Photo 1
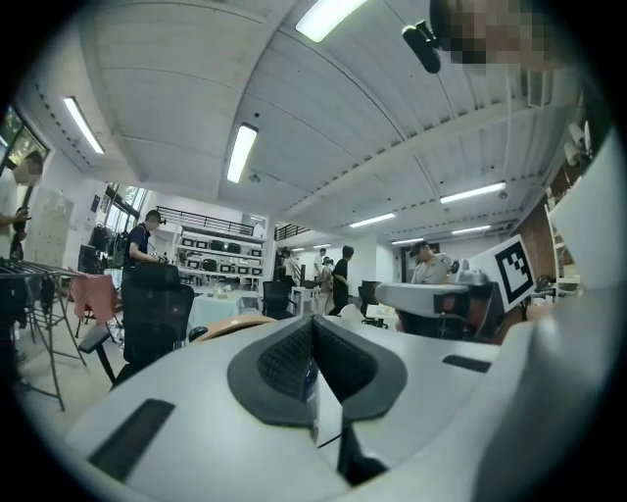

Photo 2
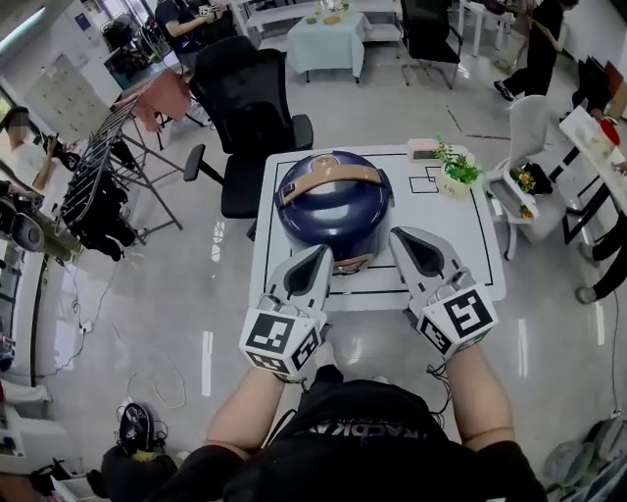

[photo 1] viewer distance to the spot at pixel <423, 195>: 2.56m
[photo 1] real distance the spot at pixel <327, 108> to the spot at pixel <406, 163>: 1.42m
